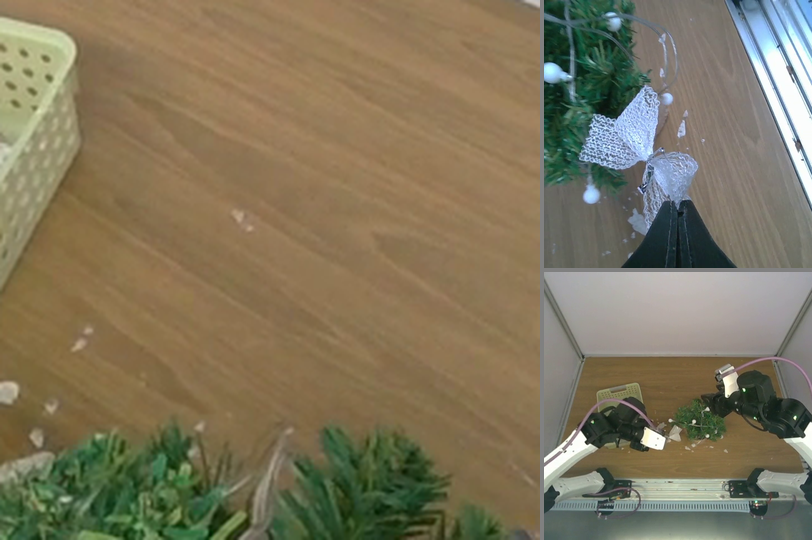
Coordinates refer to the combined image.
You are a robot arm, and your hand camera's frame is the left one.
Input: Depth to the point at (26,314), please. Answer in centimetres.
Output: 55.3 cm
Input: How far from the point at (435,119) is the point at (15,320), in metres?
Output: 0.289 m
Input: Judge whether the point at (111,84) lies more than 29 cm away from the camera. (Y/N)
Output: Y
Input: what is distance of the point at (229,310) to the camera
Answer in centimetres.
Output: 55.7 cm
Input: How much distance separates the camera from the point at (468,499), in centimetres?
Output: 50.0 cm
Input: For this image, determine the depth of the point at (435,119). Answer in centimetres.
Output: 63.3 cm
